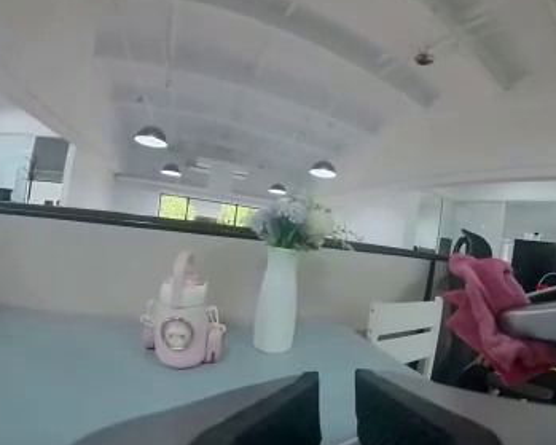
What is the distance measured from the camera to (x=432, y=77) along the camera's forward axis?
2851 millimetres

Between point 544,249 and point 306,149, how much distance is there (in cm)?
501.3

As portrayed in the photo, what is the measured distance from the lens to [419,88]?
10.428ft

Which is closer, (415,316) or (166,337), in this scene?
(166,337)

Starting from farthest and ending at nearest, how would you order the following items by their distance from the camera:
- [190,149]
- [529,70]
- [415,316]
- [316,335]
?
1. [190,149]
2. [529,70]
3. [415,316]
4. [316,335]

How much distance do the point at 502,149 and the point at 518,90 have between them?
0.941 m

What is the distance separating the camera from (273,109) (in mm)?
4504

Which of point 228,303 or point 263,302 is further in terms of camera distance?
point 228,303

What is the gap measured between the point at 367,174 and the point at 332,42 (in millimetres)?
2653

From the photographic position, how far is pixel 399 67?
115.85 inches

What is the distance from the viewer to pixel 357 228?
509.1 centimetres

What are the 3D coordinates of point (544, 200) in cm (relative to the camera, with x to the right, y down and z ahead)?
(451.1, -55.4, 258.5)

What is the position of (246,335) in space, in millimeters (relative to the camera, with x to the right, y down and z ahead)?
(-88, 279, 569)

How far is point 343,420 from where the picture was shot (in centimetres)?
28.0

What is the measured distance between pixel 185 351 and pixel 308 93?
14.573ft

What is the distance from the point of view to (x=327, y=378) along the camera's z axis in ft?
1.300

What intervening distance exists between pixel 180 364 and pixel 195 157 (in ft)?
19.907

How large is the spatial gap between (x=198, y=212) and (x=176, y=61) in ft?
10.455

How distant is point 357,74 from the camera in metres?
3.346

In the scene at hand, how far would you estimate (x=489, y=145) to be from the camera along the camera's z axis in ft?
8.120

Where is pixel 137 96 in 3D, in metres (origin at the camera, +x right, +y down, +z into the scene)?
(-2.713, -2.373, 4.228)

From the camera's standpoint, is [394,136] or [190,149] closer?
[394,136]

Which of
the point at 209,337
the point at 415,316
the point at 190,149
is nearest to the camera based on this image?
the point at 209,337
